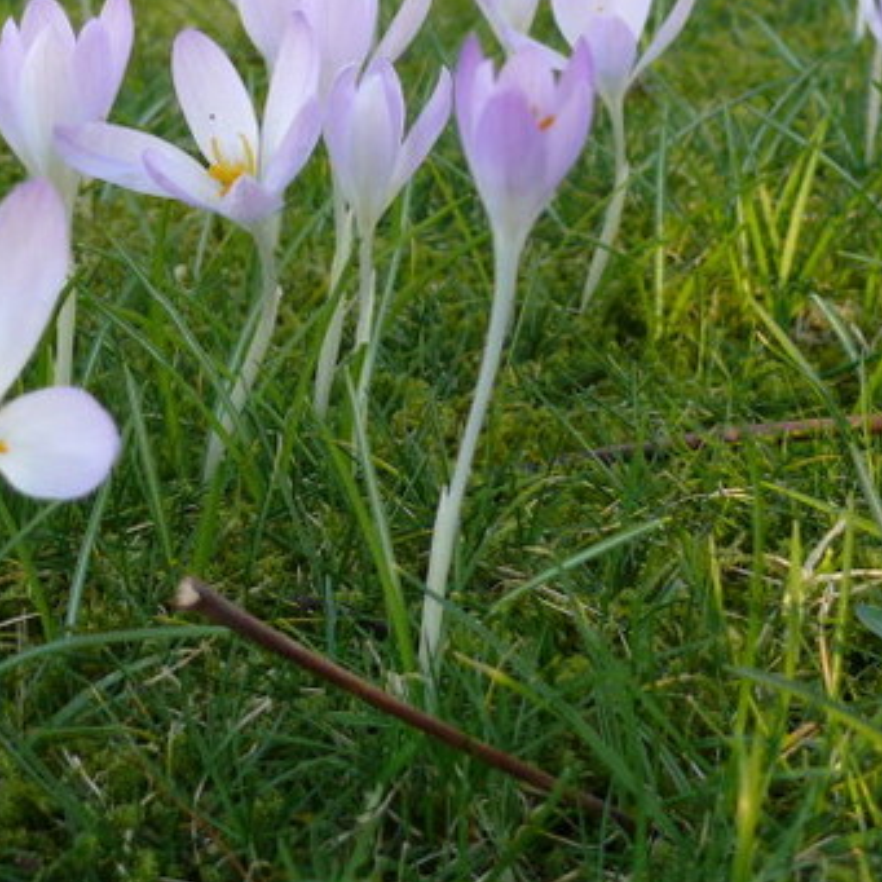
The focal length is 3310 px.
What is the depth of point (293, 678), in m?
0.536
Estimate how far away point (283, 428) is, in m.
0.570
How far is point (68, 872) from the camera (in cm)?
50.2
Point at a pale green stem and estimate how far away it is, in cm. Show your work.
Position in the image: (469, 451)
Edges: (428, 684), (516, 244)
Apparent size = √((516 - 428)² + (684 - 244)²) = 449 px
Actual size ≈ 7.0 cm
Distance = focal length · actual size / apparent size = 3310 · 7.0 / 449 = 51.6 cm
